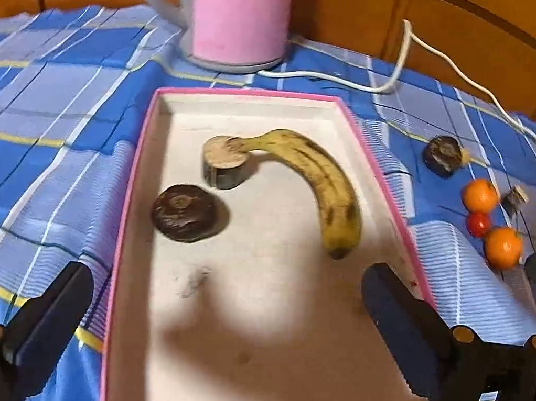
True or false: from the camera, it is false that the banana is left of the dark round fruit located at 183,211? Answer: True
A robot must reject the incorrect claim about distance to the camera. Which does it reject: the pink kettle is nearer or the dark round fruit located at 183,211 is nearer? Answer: The pink kettle is nearer
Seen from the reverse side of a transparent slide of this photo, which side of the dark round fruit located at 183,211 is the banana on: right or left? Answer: Left
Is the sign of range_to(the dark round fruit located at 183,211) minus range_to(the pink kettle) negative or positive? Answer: Negative
